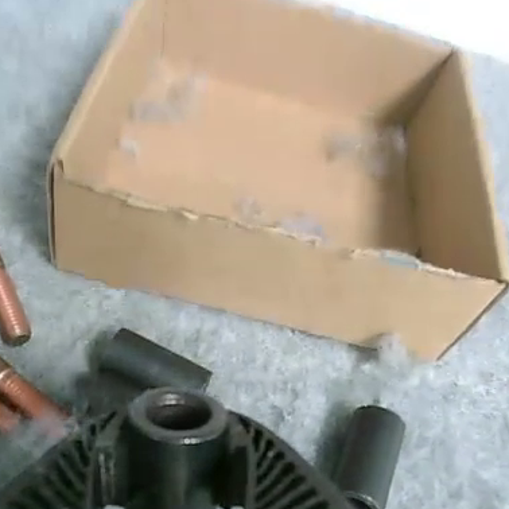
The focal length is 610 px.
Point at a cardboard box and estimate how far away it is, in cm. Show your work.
Pixel: (233, 271)
Edges: (75, 111), (496, 213)
Apparent span = √((496 - 75)² + (213 - 111)²) = 433 px
True span ≈ 14.9 cm
Depth = focal length · true span / apparent span = 610 · 14.9 / 433 = 21.0 cm
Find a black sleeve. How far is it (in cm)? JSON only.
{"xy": [168, 505], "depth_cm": 11.2}
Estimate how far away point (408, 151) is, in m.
0.313
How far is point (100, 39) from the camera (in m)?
0.324
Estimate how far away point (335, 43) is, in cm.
29.6
